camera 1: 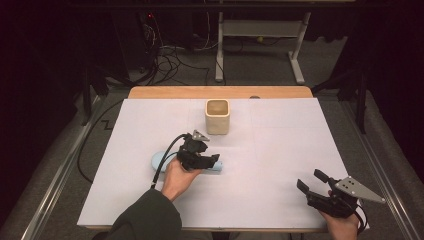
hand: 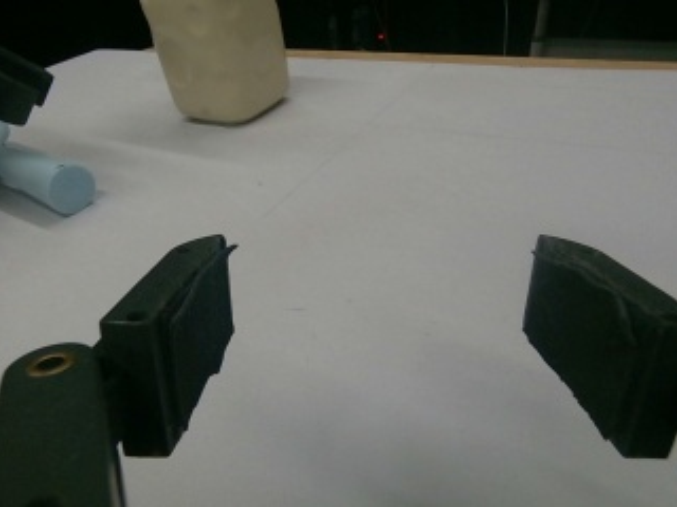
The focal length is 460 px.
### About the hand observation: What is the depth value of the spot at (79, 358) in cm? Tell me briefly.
About 6.8 centimeters.

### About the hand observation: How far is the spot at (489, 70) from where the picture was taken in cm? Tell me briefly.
Roughly 40.4 centimeters.

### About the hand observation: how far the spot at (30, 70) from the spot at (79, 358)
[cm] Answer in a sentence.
I'd say 29.7 centimeters.

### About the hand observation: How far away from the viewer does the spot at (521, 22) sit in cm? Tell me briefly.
Approximately 145.4 centimeters.

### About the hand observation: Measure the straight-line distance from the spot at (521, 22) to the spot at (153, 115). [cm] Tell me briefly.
Straight line: 142.4 centimeters.

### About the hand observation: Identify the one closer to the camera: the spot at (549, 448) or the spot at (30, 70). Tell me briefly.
The spot at (549, 448), I think.

